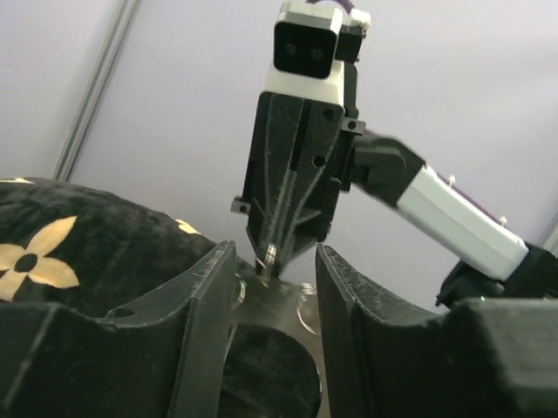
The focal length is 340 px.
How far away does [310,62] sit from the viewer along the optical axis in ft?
0.76

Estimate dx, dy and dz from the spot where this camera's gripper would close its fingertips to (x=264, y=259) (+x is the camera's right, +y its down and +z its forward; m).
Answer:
(-0.006, 0.010, 0.035)

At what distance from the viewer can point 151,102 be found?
0.79 metres

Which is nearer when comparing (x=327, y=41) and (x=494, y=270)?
(x=327, y=41)

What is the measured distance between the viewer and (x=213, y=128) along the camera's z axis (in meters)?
0.77

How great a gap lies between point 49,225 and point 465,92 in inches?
30.19

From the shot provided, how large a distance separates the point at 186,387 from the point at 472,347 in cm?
6.0

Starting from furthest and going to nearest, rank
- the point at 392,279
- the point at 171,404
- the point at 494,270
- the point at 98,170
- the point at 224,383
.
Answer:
1. the point at 98,170
2. the point at 392,279
3. the point at 224,383
4. the point at 494,270
5. the point at 171,404

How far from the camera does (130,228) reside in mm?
526

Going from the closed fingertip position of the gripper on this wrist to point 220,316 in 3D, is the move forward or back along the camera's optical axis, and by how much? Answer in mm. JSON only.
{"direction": "back", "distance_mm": 38}

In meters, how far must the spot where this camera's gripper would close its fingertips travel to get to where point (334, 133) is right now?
0.11

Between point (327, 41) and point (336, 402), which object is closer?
point (336, 402)

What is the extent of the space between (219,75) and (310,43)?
592mm

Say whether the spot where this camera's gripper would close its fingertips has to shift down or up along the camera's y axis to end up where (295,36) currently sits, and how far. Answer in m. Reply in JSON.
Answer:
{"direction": "up", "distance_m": 0.129}

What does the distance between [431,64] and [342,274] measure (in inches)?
28.04

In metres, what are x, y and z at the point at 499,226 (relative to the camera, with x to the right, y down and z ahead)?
(0.242, 0.018, 0.372)

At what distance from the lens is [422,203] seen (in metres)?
0.34

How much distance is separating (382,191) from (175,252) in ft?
1.12

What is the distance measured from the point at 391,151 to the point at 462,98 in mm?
475

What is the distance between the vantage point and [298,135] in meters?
0.23

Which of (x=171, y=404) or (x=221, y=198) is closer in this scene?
(x=171, y=404)

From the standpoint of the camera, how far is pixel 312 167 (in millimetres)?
219

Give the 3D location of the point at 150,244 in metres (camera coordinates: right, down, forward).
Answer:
(-0.197, 0.052, 0.522)

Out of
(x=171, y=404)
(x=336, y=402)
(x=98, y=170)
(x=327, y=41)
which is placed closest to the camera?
(x=171, y=404)

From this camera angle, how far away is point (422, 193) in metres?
0.34

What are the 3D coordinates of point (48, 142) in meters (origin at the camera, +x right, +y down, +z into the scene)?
(-0.522, -0.154, 0.765)

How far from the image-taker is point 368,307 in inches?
3.04
